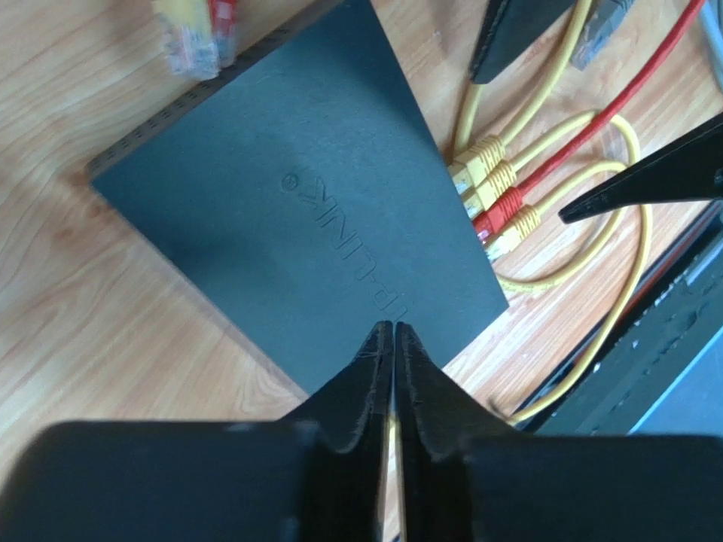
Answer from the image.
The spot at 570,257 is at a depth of 12 inches.
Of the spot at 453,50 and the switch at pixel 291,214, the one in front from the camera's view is the switch at pixel 291,214.
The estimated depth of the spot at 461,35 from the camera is 8 inches.
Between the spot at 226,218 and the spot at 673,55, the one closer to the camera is the spot at 226,218.
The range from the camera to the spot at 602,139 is 10 inches.
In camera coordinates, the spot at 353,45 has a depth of 6 inches.
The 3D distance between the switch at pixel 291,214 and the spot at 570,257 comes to 8 inches.
